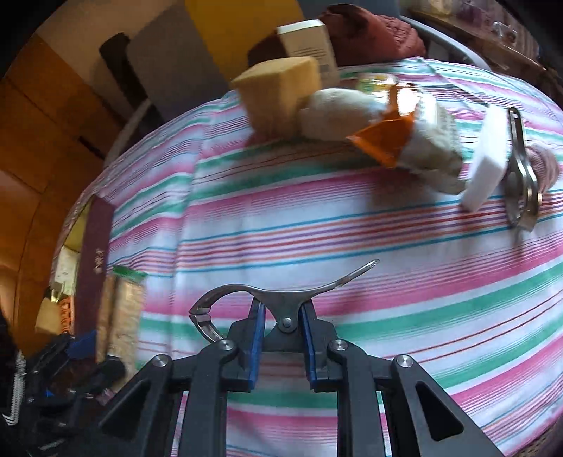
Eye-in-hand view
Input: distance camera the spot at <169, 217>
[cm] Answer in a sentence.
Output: The picture puts the spot at <169, 217> at a depth of 22.8 cm.
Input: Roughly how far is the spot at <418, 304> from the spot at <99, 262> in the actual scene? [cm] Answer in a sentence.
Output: Measured in 3D, the distance from the spot at <418, 304> to the spot at <99, 262> is 38.1 cm.
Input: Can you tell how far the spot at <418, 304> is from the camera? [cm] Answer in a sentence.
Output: The spot at <418, 304> sits 11.5 cm from the camera.
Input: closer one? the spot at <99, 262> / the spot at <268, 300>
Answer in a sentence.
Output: The spot at <99, 262> and the spot at <268, 300> differ in depth, and the closer of them is the spot at <268, 300>.
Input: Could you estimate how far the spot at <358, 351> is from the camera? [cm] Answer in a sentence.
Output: From where the picture was taken, the spot at <358, 351> is about 7.3 cm away.
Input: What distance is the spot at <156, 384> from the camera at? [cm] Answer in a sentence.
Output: Seen from the camera, the spot at <156, 384> lies at a depth of 5.4 cm.
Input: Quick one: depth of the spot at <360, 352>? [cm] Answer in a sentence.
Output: Along the camera's viewing axis, the spot at <360, 352> is 7.2 cm out.
